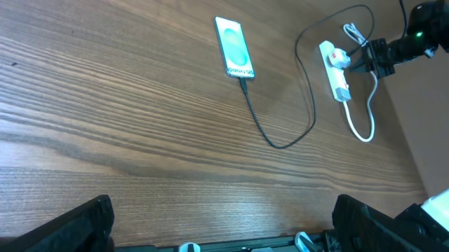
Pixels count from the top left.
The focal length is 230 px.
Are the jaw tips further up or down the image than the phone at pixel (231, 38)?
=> The jaw tips are further down in the image.
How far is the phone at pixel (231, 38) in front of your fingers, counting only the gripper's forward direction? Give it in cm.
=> 44.5 centimetres along the approach axis.
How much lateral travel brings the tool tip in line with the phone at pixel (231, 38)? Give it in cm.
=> Probably 1.4 centimetres right.
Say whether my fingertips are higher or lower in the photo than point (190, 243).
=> The fingertips are higher in the photo.
